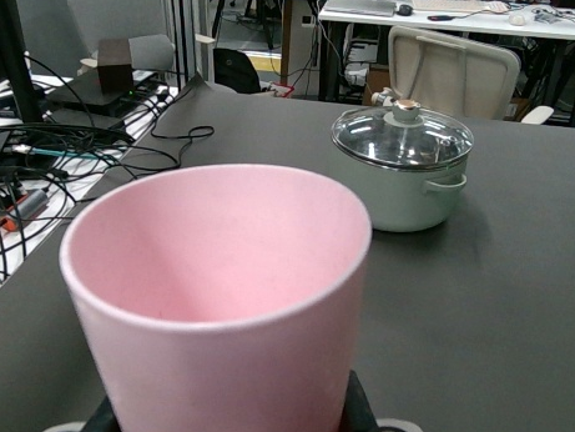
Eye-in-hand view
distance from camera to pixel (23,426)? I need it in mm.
521 mm
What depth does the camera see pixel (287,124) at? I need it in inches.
47.0 in
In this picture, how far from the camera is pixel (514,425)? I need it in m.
0.556 m
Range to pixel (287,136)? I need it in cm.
114.1 cm
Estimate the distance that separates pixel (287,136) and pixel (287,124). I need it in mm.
65 mm
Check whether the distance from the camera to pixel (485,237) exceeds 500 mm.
yes
